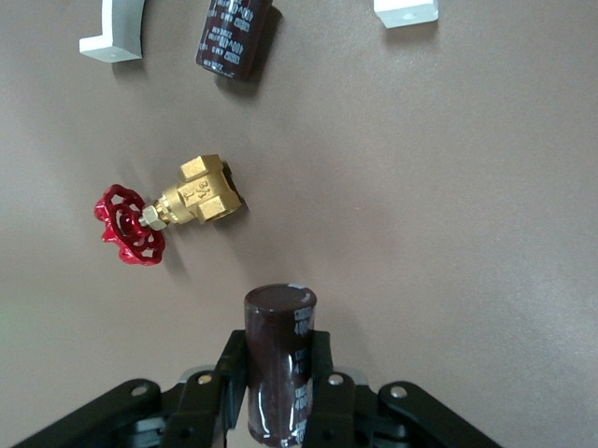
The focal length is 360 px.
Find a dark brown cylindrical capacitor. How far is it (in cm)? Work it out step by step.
Pixel: (235, 22)
Endpoints: (205, 25), (258, 41)
Size in the image = sqrt((258 - 205)^2 + (41 - 25)^2) = 55 px
Actual size ≈ 2.7 cm
Distance from the camera = focal length * actual size / size in the image = 360 * 2.7 / 55 = 17.7 cm
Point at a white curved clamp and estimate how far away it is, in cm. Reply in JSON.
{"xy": [119, 42], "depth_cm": 21.0}
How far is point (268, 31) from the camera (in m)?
0.202
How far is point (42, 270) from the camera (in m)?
0.283
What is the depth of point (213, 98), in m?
0.218
